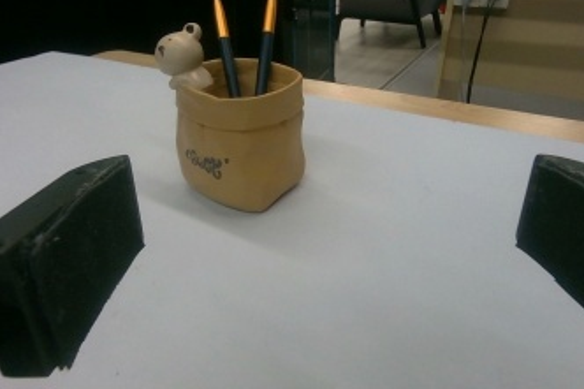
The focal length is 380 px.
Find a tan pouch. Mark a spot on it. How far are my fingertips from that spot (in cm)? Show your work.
Where the fingertips would meet: pixel (332, 200), depth: about 11.2 cm
Tan pouch: pixel (238, 134), depth: about 21.1 cm
Ahead = object depth - fingertip depth = 21.1 - 11.2 = 9.9 cm
Right of the fingertips: about -4.4 cm
Down from the fingertips: about -3.0 cm
Total distance = sqrt(ahead^2 + right^2 + down^2) = sqrt(9.9^2 + (-4.4)^2 + (-3.0)^2) = 11.2 cm
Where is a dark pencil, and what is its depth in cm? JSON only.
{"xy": [226, 50], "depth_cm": 25.0}
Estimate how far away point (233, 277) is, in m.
0.20
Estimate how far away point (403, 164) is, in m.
0.29
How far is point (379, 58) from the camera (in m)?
2.97
